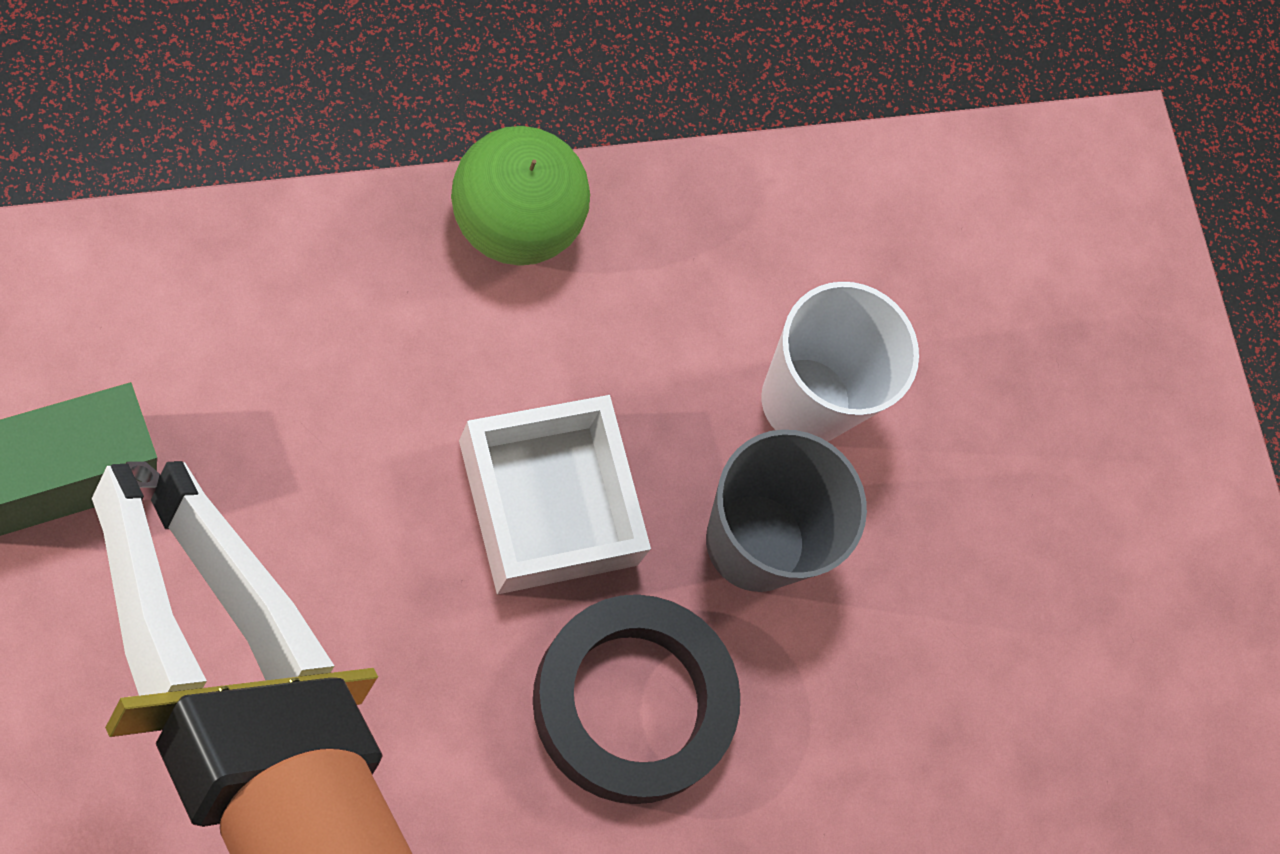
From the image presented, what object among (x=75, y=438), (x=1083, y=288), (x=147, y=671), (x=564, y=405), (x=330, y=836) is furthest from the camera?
(x=1083, y=288)

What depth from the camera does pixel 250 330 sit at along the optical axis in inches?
52.14

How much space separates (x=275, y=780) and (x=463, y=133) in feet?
4.368

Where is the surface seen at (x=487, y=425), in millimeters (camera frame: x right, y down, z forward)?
(-86, -1, 1298)

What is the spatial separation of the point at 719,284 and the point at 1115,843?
40.4 cm

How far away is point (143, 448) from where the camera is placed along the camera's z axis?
1230 mm

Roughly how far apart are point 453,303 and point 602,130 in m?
0.884

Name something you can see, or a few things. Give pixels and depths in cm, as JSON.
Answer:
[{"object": "tray", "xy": [553, 494], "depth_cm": 132.8}, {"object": "cup", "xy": [784, 511], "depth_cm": 135.3}]

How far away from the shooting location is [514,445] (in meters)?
1.332

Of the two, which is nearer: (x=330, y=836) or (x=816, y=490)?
(x=330, y=836)

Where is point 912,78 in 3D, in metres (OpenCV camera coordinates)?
(0.273, -0.349, 2.303)

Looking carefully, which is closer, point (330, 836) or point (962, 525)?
point (330, 836)

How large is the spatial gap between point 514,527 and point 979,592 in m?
0.281

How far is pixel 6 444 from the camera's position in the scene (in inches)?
47.83

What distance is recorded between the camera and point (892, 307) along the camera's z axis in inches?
51.69

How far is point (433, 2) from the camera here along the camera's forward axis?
87.28 inches

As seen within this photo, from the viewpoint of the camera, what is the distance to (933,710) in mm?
1337

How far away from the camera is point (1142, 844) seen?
1.338 m
